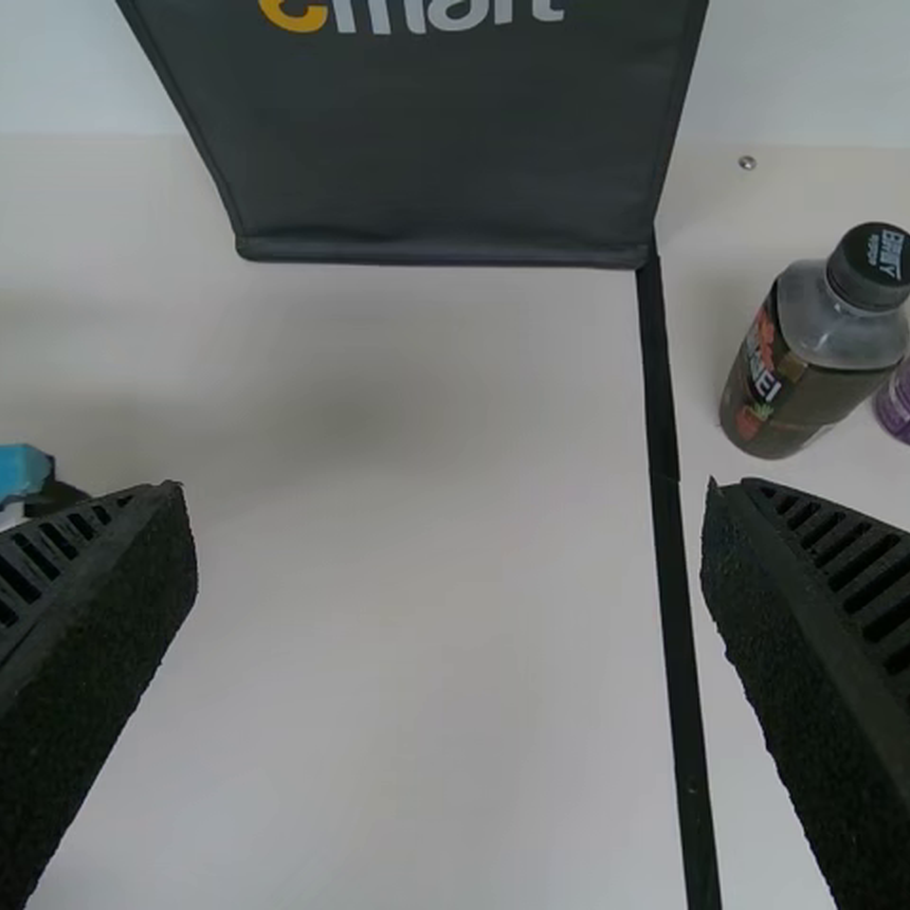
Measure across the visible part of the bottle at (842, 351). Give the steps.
Physical size ≈ 7.4 cm
Opposite edges: (762, 304), (886, 377)
Size in pixels = √((886 - 762)² + (377 - 304)²) = 144 px
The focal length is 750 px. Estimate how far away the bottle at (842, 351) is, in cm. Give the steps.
Depth = focal length × physical size / size in pixels = 750 × 7.4 / 144 = 38.5 cm
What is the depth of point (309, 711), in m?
0.411
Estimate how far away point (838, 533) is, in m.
0.094
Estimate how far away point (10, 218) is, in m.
0.556
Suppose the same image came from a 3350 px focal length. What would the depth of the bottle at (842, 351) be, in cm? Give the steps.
Depth = focal length × physical size / size in pixels = 3350 × 7.4 / 144 = 172.2 cm
